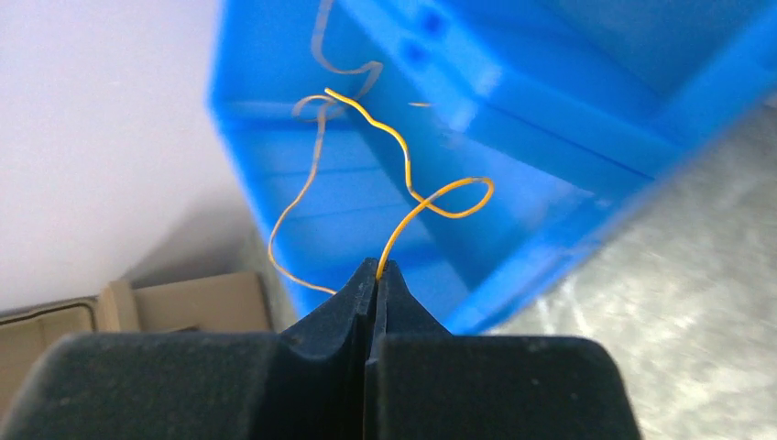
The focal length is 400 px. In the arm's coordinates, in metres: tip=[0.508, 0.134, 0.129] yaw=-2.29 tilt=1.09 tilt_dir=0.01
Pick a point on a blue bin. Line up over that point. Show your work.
Blue bin: pixel (575, 105)
Spot straight below the gripper: (546, 233)
Gap right in the image: about 0.060 m
Gap up in the image: about 0.055 m
Image right, in the arm's axes = (cos(yaw), sin(yaw)) = (cos(-2.29), sin(-2.29)) = (-0.659, -0.752)
Image up, in the arm's axes = (-sin(yaw), cos(yaw)) = (0.752, -0.659)
Move = gap right * image right + gap up * image up = 0.060 * (-0.659, -0.752) + 0.055 * (0.752, -0.659) = (0.002, -0.081) m
Goal = tip + move = (0.508, 0.134) + (0.002, -0.081) = (0.510, 0.053) m
Distance to move = sqrt(0.002^2 + (-0.081)^2) = 0.081 m
Lined up already (within 0.02 m)? 0.081 >= 0.02, so no
